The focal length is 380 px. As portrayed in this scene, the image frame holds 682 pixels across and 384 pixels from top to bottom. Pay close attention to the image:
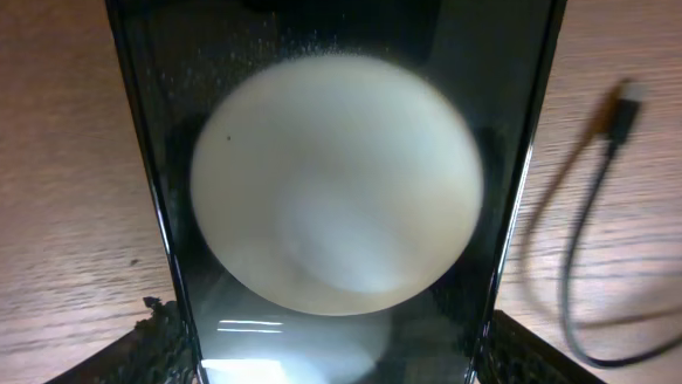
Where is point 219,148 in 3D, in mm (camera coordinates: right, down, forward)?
(-22, -8, 70)

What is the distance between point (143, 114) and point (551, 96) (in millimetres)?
157

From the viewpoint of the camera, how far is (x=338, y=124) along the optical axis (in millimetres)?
68

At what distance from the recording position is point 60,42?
13.5 centimetres

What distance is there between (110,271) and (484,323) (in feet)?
0.53

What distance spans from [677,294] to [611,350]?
48mm

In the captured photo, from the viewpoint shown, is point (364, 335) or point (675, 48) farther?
point (675, 48)

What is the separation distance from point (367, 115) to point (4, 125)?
15.3 centimetres

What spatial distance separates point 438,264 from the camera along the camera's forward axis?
0.264 ft

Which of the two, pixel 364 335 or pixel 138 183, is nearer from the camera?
pixel 364 335

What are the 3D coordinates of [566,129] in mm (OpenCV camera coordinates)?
(100, -28, 166)

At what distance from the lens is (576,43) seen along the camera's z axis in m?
0.15

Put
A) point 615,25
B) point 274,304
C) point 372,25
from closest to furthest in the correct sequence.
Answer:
point 372,25 → point 274,304 → point 615,25

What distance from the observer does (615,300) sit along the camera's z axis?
208mm

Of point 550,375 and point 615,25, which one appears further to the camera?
point 615,25

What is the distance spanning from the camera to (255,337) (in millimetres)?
89

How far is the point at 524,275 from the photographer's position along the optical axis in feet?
0.64

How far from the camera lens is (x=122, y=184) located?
0.512ft

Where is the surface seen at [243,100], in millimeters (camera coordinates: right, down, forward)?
(-17, -16, 66)

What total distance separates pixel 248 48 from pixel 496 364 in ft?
0.28

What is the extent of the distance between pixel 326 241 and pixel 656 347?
25.9 cm

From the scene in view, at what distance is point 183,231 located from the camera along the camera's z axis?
0.08m

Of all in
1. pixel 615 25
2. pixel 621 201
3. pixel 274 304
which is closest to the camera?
pixel 274 304
